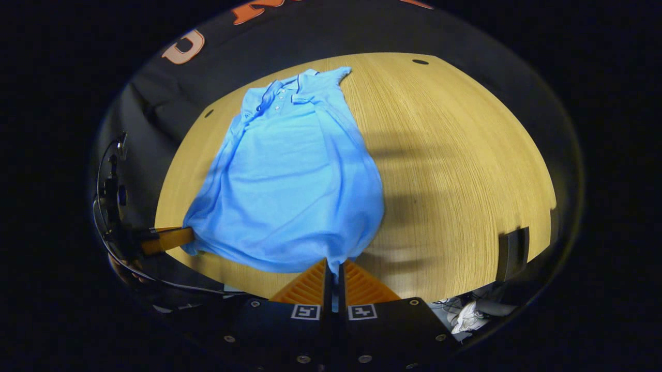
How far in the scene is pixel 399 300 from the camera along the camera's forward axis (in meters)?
0.065

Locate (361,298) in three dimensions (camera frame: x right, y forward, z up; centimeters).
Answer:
(1.8, 7.9, -7.4)

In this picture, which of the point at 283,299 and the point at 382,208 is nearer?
the point at 283,299

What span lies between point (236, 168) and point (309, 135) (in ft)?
0.471

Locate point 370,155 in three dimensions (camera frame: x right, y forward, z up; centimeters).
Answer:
(5.0, 20.3, 5.1)

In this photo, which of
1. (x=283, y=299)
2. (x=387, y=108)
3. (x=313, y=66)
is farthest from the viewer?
(x=313, y=66)

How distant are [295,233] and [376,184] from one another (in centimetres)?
11.0

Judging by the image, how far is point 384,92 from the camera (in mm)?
251

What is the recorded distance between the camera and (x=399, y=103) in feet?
0.756

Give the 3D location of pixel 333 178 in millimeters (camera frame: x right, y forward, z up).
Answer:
(2, 193, 16)

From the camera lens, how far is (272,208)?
0.665 ft

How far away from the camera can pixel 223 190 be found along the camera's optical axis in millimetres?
233

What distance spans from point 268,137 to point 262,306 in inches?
11.05

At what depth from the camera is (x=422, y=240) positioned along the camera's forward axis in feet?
0.484

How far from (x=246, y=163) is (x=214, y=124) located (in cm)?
33.7

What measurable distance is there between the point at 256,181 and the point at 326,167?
0.109 metres

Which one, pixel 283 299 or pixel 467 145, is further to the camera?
pixel 467 145

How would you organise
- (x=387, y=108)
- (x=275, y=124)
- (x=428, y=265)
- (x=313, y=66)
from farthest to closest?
(x=313, y=66)
(x=275, y=124)
(x=387, y=108)
(x=428, y=265)

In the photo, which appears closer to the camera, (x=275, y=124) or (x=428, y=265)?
(x=428, y=265)

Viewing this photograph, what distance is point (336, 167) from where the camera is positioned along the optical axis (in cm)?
19.6

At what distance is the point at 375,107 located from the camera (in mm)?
238

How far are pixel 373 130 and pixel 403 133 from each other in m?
0.044

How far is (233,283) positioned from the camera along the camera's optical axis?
0.587 ft
